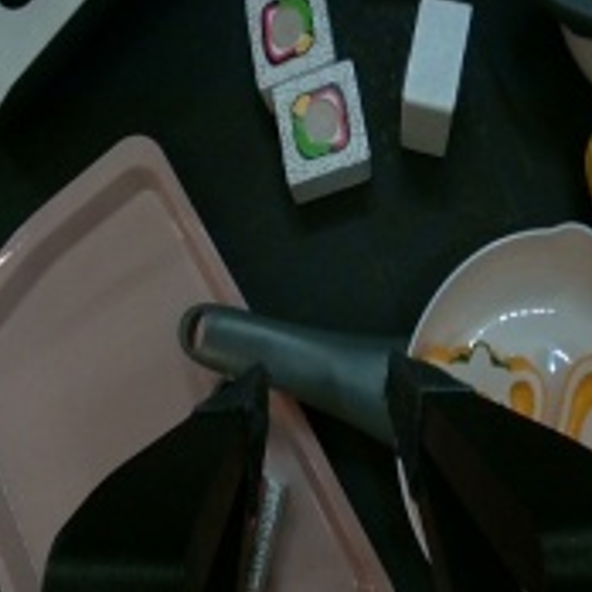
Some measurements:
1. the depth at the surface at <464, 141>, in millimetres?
It's about 250 millimetres away.
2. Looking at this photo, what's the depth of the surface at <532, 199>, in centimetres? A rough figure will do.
24 centimetres.
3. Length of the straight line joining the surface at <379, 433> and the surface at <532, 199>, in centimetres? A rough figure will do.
Straight line: 11 centimetres.
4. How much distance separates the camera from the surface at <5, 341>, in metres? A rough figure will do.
Estimated at 0.27 metres.
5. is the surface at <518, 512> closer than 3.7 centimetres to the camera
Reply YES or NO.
NO
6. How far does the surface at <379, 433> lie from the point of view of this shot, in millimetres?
About 210 millimetres.
